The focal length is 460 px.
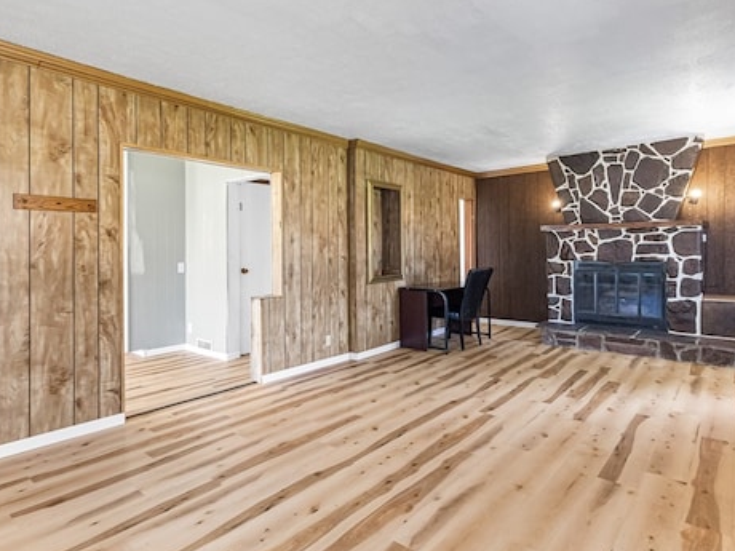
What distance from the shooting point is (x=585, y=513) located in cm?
230

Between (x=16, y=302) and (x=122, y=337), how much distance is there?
711 mm

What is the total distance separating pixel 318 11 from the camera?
7.79 feet

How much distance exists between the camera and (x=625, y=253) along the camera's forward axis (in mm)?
6128

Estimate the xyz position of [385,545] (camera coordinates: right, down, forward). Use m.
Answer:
(0.07, 1.14, 2.02)

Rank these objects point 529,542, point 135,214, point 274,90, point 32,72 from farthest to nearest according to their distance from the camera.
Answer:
1. point 135,214
2. point 274,90
3. point 32,72
4. point 529,542

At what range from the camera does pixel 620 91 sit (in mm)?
3819

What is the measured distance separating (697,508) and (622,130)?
4.02 metres

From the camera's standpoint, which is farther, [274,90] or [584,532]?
[274,90]

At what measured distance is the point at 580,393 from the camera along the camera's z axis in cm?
418

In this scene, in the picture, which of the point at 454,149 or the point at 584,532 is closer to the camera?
the point at 584,532

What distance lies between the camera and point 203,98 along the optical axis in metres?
3.66

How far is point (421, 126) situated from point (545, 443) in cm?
316

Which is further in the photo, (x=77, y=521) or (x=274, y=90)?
(x=274, y=90)

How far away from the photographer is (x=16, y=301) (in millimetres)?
2779

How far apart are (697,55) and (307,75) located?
2600 millimetres

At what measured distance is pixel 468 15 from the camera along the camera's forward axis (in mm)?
2455

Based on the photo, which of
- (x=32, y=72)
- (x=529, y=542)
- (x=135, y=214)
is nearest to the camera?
(x=529, y=542)

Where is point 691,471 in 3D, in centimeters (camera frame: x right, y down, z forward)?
(180, 109, 273)

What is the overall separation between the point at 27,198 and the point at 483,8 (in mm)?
2920

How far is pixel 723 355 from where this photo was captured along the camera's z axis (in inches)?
200

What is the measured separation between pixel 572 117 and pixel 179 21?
366 centimetres

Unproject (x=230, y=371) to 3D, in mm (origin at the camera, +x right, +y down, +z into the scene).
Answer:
(-1442, 996, 4832)
